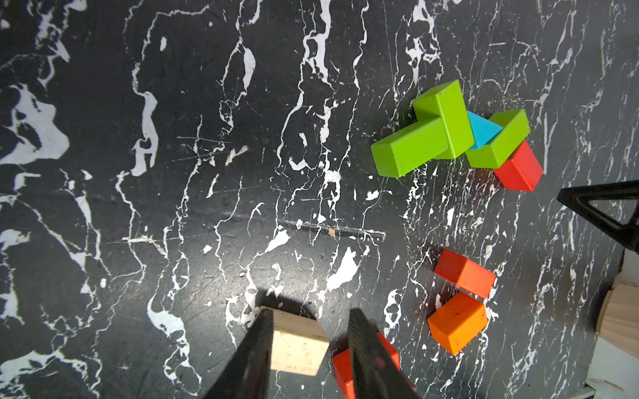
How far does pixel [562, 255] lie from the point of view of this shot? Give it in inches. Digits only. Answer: 14.3
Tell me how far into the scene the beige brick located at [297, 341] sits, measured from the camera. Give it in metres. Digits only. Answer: 0.175
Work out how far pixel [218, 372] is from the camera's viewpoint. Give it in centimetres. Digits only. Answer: 18.6
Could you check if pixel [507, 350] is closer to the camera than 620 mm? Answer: yes
